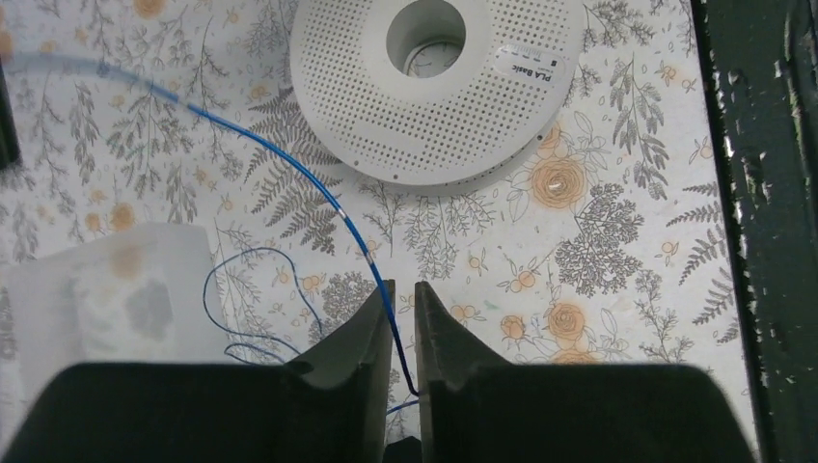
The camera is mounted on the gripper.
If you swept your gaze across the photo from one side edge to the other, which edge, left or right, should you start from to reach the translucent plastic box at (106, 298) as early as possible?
left

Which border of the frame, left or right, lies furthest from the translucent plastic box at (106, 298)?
right

